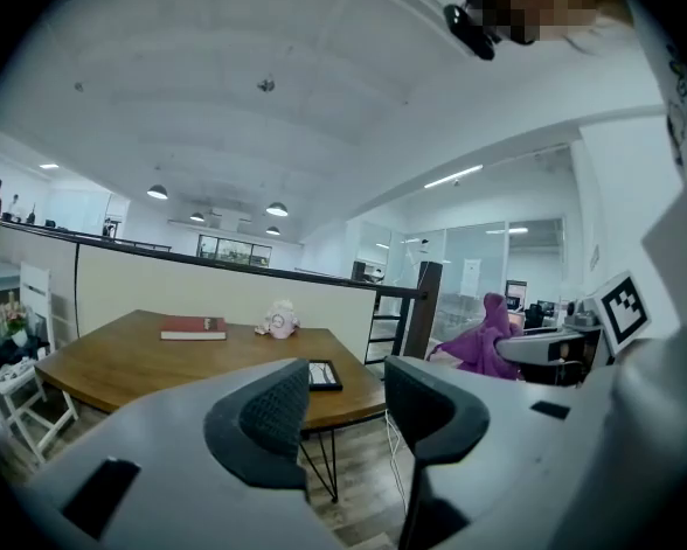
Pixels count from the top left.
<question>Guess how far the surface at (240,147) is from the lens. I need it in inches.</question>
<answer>118.0 inches, roughly.</answer>
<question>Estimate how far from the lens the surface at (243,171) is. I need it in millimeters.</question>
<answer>Around 3809 millimeters.</answer>
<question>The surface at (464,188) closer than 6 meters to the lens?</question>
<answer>Yes.</answer>
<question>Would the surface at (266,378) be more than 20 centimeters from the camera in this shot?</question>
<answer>No.</answer>
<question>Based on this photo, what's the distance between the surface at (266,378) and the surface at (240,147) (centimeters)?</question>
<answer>About 462.5 centimeters.</answer>
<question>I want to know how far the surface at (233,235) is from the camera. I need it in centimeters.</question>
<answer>The camera is 528.5 centimeters from the surface at (233,235).</answer>
